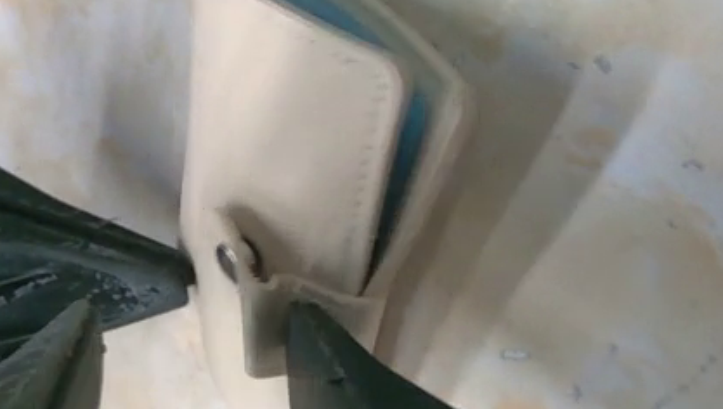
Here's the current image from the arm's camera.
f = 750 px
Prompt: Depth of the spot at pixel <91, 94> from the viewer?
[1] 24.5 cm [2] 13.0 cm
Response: [1]

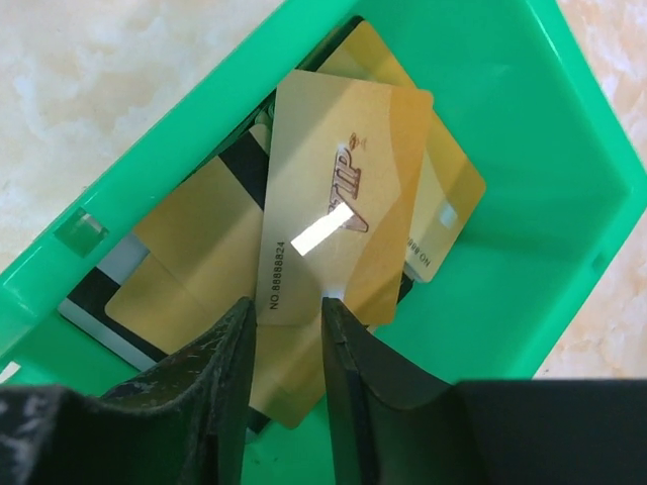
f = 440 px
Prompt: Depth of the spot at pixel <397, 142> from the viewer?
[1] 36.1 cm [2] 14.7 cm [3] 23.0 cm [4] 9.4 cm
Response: [2]

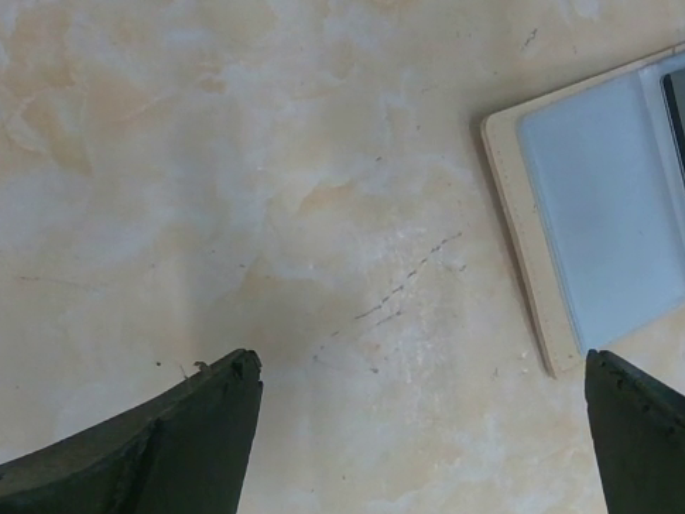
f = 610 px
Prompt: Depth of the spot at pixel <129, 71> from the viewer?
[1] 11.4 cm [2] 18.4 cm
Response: [2]

